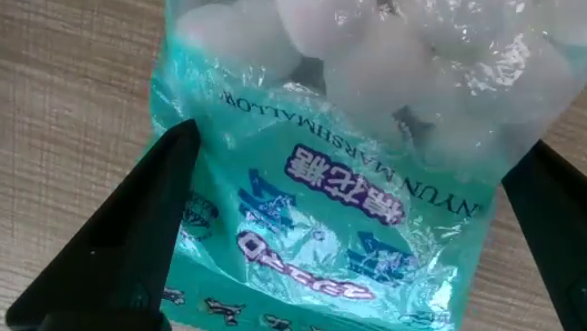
Point (158, 237) is how far from point (139, 221) (metres)? Format: JSON
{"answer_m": 0.009}
In terms of distance from the camera, does point (158, 237) exceed point (138, 112)? Format: JSON
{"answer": false}
How far is point (138, 112) located from point (141, 117) (metres)? Format: JSON
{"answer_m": 0.002}
depth of point (585, 184)
Report lengths in metres. Format: JSON
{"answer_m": 0.085}
Who's closer to the camera, point (141, 117) or point (139, 221)? Format: JSON
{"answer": "point (139, 221)"}
Point (539, 180) is how far from the camera (metres)? Format: JSON
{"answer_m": 0.091}
Need depth of point (130, 51) from the camera. Report lengths in metres. Format: JSON
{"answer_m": 0.123}
